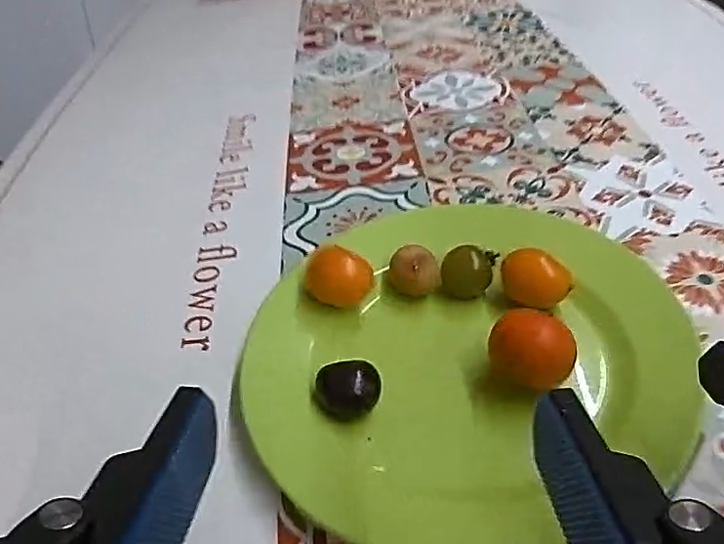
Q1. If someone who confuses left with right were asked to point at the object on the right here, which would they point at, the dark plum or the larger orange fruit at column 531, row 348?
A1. the dark plum

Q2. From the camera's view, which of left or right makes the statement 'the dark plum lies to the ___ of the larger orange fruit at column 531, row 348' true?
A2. left

